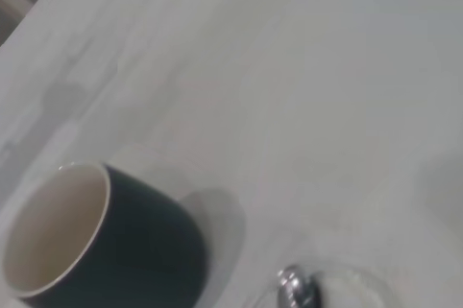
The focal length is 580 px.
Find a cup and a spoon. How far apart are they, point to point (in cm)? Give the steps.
Cup: at (105, 255), depth ≈ 28.2 cm
Spoon: at (299, 296), depth ≈ 29.2 cm
Gap in the image plane ≈ 9.7 cm
Depth gap = 29.2 - 28.2 = 1.0 cm
Total distance = sqrt(gap in the image plane^2 + depth gap^2) = sqrt(9.7^2 + 1.0^2) = 9.8 cm
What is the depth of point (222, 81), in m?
0.425
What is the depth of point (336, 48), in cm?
37.5
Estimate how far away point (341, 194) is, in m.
0.312
